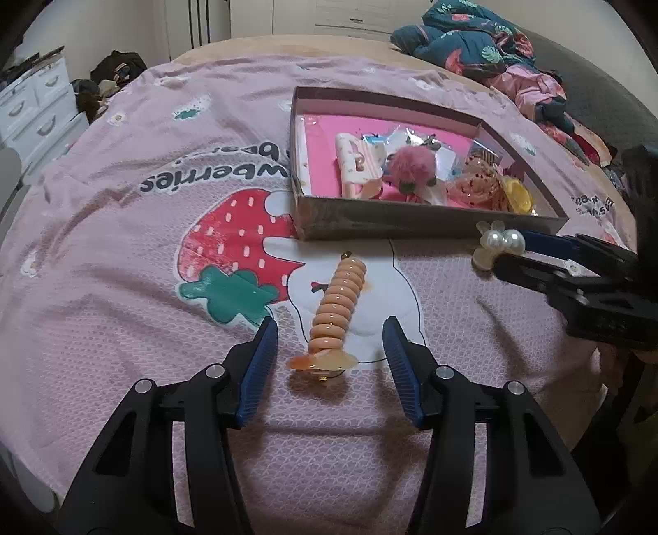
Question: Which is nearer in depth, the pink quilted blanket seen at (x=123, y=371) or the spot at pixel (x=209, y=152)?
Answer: The pink quilted blanket seen at (x=123, y=371)

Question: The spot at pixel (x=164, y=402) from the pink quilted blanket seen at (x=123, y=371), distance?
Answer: 81 mm

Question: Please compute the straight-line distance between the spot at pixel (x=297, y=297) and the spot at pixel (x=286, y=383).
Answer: 50 mm

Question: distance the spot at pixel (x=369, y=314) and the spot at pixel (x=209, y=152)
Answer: 210 mm

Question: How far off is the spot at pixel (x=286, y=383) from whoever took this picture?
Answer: 116 mm

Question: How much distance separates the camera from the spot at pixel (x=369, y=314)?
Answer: 144 mm

